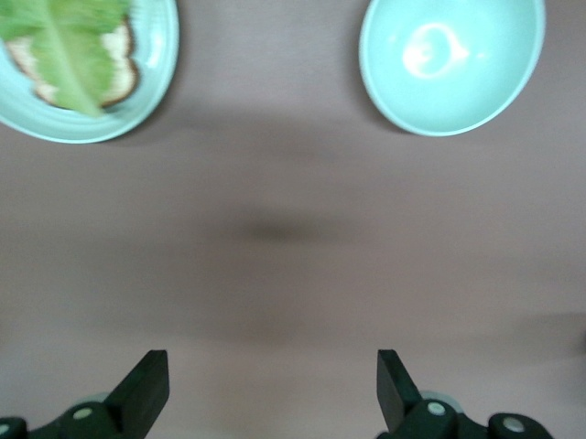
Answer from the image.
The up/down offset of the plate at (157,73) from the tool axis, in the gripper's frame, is 17.9 cm up.
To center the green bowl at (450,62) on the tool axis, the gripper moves 14.5 cm right and 18.9 cm up.
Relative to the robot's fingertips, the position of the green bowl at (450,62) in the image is higher.
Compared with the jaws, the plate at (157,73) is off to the left.
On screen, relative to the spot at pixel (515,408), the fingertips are higher.
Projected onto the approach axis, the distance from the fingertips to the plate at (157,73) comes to 15.7 cm.
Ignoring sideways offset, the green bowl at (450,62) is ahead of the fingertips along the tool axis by 15.9 cm.
